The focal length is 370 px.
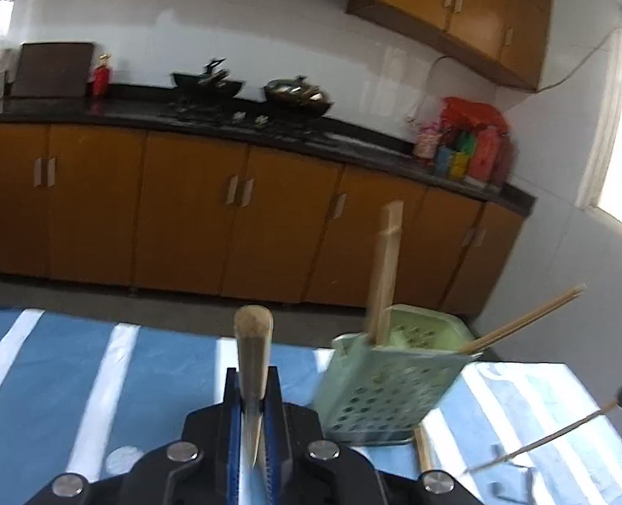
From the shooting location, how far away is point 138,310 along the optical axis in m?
1.390

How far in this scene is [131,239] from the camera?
1.336 metres

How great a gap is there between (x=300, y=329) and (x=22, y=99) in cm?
172.1

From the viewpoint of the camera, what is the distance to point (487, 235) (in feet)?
5.920

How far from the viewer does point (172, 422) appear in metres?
0.314

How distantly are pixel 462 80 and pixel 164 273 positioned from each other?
202.8 cm

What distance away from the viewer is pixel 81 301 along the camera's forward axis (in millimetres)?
1320

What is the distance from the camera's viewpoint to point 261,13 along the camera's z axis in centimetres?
157.0

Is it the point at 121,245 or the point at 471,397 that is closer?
the point at 471,397

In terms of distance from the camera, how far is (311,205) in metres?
1.487

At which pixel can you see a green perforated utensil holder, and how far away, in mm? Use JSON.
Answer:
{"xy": [386, 378], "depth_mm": 312}

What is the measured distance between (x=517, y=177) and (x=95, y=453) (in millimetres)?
2293

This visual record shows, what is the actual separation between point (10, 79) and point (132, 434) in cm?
195.4

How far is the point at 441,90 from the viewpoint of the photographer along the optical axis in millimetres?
1995

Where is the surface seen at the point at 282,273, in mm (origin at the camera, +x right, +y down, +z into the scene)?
(-121, 91, 1605)

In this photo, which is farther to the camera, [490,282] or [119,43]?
[490,282]

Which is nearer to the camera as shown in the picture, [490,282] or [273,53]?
[273,53]

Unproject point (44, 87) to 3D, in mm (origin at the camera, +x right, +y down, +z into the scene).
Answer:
(-1234, -851, 1325)
